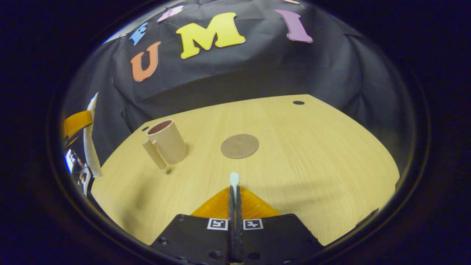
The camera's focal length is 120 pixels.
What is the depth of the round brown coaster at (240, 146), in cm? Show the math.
Real size: about 9.2 cm
Edge pixels: (221, 150), (258, 142)
Size in pixels = sqrt((258 - 221)^2 + (150 - 142)^2) = 38 px
Distance from the camera = focal length * real size / size in pixels = 120 * 9.2 / 38 = 29.1 cm
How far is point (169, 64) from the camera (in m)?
0.474
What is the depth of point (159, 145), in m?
0.220
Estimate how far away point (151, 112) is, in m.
0.653
